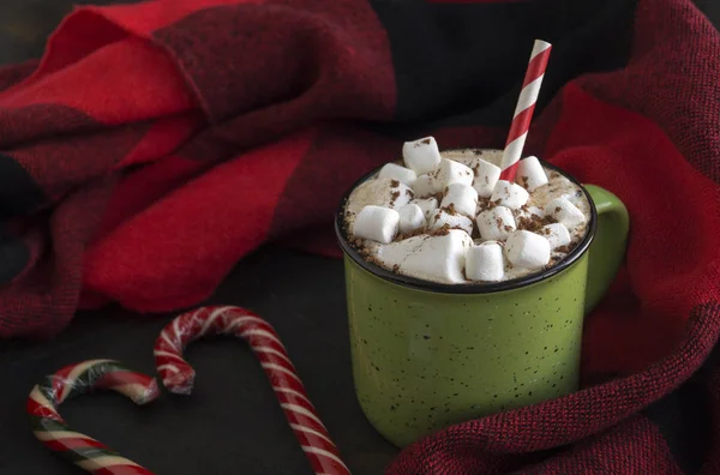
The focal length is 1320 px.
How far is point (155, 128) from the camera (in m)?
0.602
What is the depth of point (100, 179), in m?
0.593
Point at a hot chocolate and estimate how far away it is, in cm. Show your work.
Location: (465, 216)
Edge pixels: (345, 214), (587, 218)
Size in pixels = √((587 − 345)² + (218 − 214)²) = 242 px
Physical size ≈ 8.4 cm
Depth = focal length × physical size ÷ size in pixels = 1320 × 8.4 ÷ 242 = 45.8 cm
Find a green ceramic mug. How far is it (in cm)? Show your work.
Location: (474, 331)
Edge pixels: (354, 382), (623, 257)
Size in pixels = √((623 − 354)² + (382 − 257)²) = 297 px
Physical size ≈ 10.1 cm
Depth = focal length × physical size ÷ size in pixels = 1320 × 10.1 ÷ 297 = 44.9 cm
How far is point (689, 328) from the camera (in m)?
0.465
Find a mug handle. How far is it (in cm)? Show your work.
Location: (605, 244)
Edge pixels: (592, 310), (612, 193)
Size in pixels = √((612 − 592)² + (310 − 193)²) = 119 px
Physical size ≈ 4.4 cm
Depth = focal length × physical size ÷ size in pixels = 1320 × 4.4 ÷ 119 = 48.8 cm
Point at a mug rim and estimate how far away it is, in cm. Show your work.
Location: (462, 287)
Edge pixels: (342, 248), (589, 246)
Size in pixels = √((589 − 342)² + (248 − 246)²) = 247 px
Physical size ≈ 8.1 cm
Depth = focal length × physical size ÷ size in pixels = 1320 × 8.1 ÷ 247 = 43.3 cm
